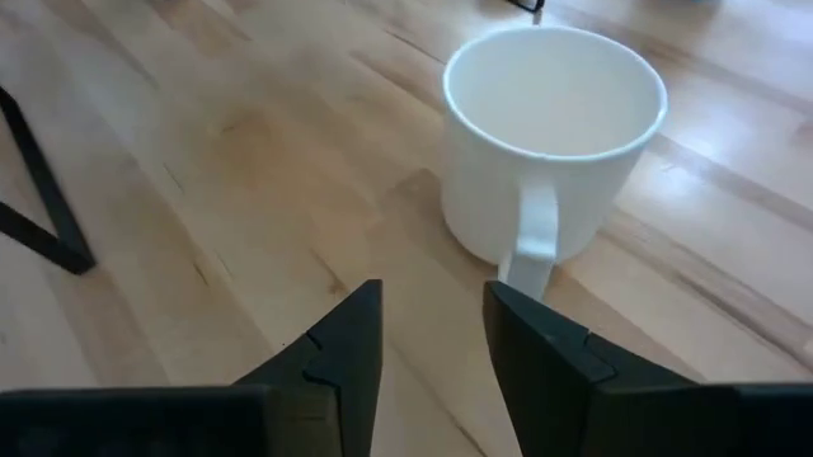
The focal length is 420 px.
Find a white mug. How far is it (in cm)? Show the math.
Location: (554, 94)
Endpoints: (464, 245), (590, 33)
Apparent size = √((590 - 464)² + (245 - 33)²) = 247 px
Actual size ≈ 10.7 cm
Distance from the camera = focal length · actual size / apparent size = 420 · 10.7 / 247 = 18.2 cm
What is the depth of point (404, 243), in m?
0.228
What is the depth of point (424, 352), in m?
0.193
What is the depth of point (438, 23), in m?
0.354
